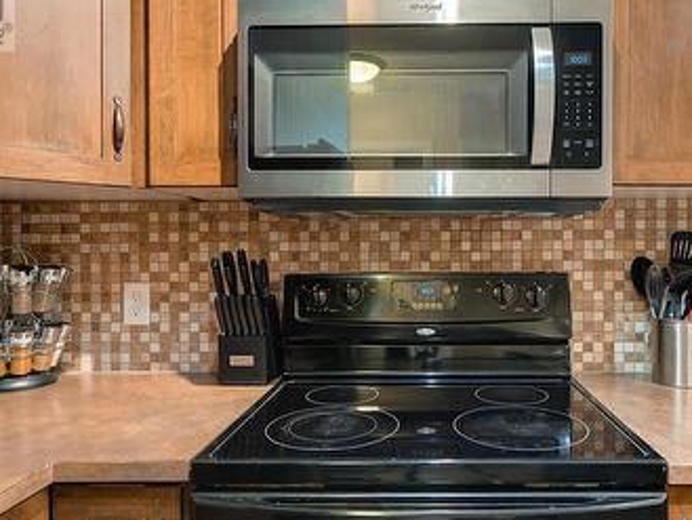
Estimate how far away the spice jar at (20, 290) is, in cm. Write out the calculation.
Edge pixels: (22, 265), (22, 315)
True size ~ 12.1 cm
Size in the image = 315 - 265 = 50 px
Focal length ~ 600 px
Distance from the camera = focal length * true size / size in the image = 600 * 12.1 / 50 = 145.2 cm
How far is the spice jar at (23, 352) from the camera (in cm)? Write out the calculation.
Edge pixels: (21, 329), (20, 376)
True size ~ 11.3 cm
Size in the image = sqrt((21 - 20)**2 + (376 - 329)**2) = 47 px
Distance from the camera = focal length * true size / size in the image = 600 * 11.3 / 47 = 144.3 cm
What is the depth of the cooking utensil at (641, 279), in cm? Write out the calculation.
Edge pixels: (646, 256), (637, 294)
True size ~ 10.6 cm
Size in the image = sqrt((646 - 637)**2 + (294 - 256)**2) = 39 px
Distance from the camera = focal length * true size / size in the image = 600 * 10.6 / 39 = 163.1 cm
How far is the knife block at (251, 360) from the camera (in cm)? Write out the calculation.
Edge pixels: (217, 360), (278, 360)
True size ~ 15.3 cm
Size in the image = 278 - 217 = 61 px
Distance from the camera = focal length * true size / size in the image = 600 * 15.3 / 61 = 150.5 cm
